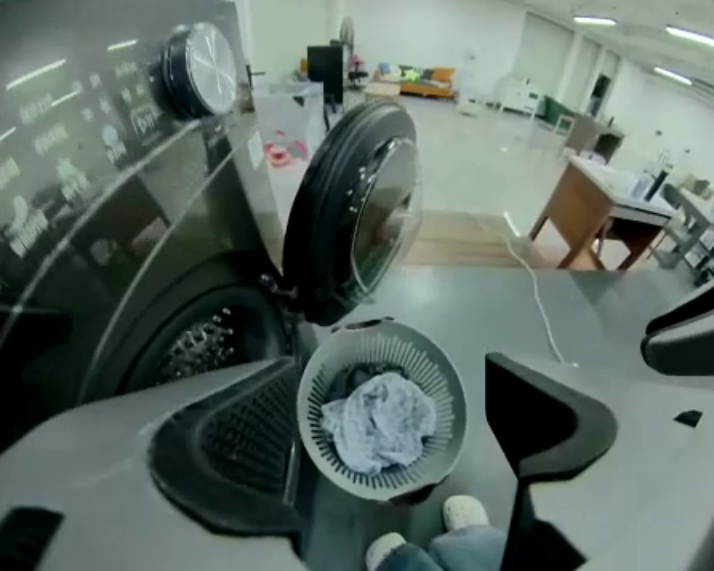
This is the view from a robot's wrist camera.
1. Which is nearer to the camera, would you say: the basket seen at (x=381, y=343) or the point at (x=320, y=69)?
the basket seen at (x=381, y=343)
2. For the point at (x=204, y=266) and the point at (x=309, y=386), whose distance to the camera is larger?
the point at (x=309, y=386)
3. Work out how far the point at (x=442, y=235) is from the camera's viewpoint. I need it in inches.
about 50.4 in
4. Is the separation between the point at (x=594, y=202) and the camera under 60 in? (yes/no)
yes
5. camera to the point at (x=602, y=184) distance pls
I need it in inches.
about 26.1 in
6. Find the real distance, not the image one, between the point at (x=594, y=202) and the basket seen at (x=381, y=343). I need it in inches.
about 42.8 in
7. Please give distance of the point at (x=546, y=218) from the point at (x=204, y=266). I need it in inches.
about 59.9 in
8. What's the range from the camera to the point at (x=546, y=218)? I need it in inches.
about 42.5 in
